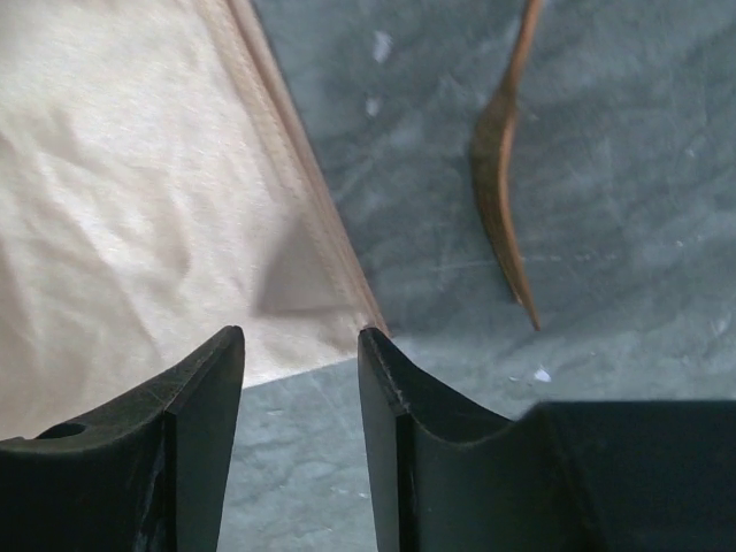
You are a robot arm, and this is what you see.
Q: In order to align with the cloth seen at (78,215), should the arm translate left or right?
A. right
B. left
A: B
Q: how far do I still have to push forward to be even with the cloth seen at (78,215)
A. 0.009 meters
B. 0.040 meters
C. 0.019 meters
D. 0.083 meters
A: B
